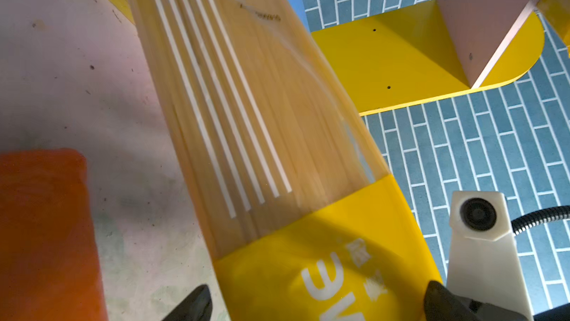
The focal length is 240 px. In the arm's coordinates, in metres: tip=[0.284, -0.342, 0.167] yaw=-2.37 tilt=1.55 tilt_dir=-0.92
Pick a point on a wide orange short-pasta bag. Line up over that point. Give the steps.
Wide orange short-pasta bag: at (326, 269)
Spot straight below the gripper: (313, 293)
Offset right in the picture ≈ -0.016 m (measured parallel to the ground, though from here the point appears right of the landing spot)
Offset up in the picture ≈ 0.000 m
Picture right, in the arm's axes = (cos(yaw), sin(yaw)) = (cos(-2.37), sin(-2.37)) = (-0.717, -0.697)
Picture up, in the arm's axes = (-sin(yaw), cos(yaw)) = (0.697, -0.717)
Move = offset right × picture right + offset up × picture up = -0.016 × (-0.717, -0.697) + 0.000 × (0.697, -0.717) = (0.011, 0.011) m
Goal = tip + move = (0.284, -0.342) + (0.011, 0.011) = (0.295, -0.331) m
Length of the move = √(0.011² + 0.011²) = 0.016 m
Lined up before the move (within 0.02 m)? 0.016 < 0.02, so yes
